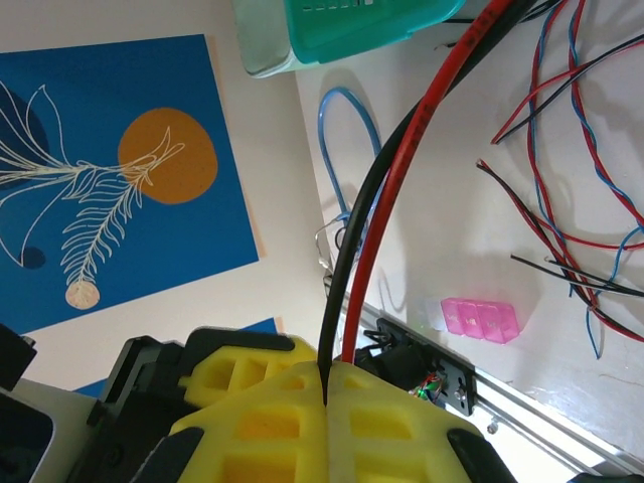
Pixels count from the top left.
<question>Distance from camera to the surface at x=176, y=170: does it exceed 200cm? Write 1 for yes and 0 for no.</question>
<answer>0</answer>
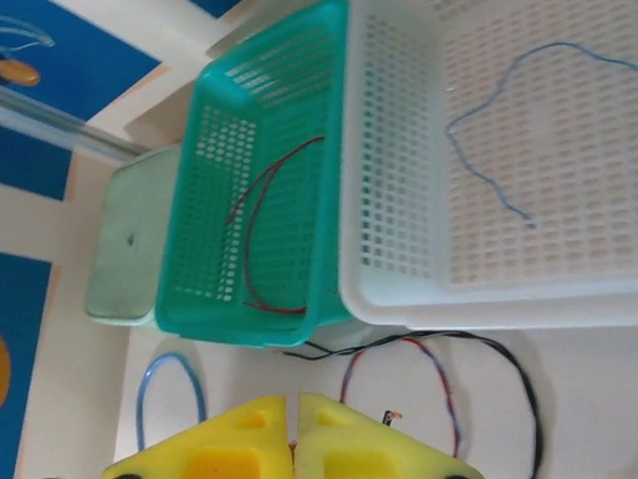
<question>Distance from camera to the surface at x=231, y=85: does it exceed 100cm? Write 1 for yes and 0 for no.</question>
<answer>0</answer>
